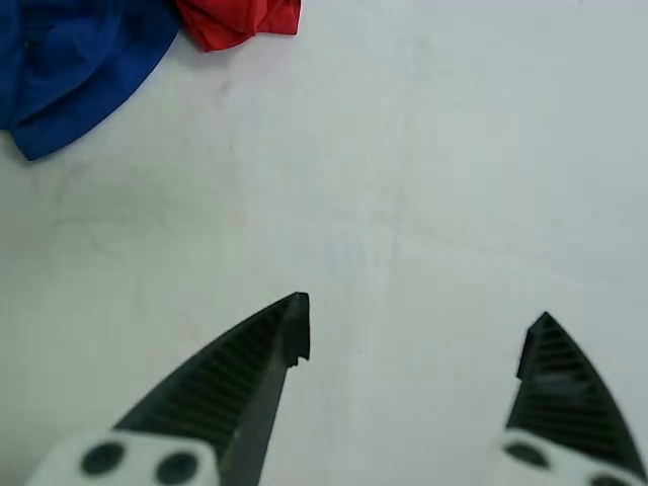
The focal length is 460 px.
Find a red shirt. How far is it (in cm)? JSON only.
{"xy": [238, 21], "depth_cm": 27.8}
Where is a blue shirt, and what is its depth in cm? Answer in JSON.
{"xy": [72, 52], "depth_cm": 26.8}
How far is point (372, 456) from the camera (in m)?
0.279
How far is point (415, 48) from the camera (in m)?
0.318
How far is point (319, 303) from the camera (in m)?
0.284
